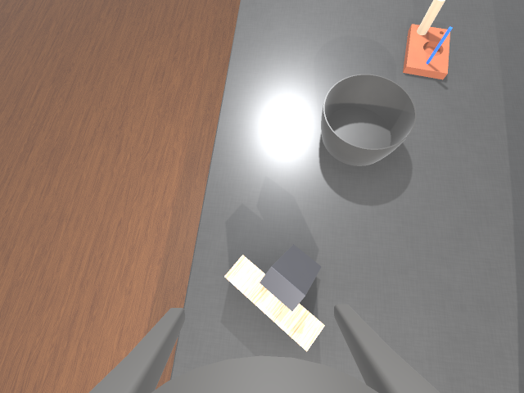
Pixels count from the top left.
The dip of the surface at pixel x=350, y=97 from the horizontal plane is 80 deg.
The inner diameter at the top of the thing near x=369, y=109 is 118mm.
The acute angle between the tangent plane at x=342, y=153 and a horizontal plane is 82 deg.
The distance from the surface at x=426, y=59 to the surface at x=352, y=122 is 173mm.
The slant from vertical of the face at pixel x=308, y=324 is 90 deg.
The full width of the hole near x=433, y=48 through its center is 32mm.
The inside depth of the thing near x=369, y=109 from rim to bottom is 60mm.
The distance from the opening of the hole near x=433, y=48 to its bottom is 10mm.
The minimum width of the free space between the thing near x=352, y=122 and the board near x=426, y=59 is 94mm.
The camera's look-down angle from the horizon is 70 deg.
